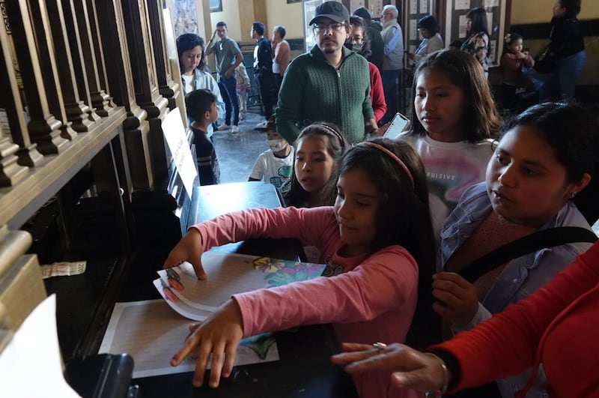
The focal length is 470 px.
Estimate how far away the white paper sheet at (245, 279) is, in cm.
94.7
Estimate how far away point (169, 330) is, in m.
0.80
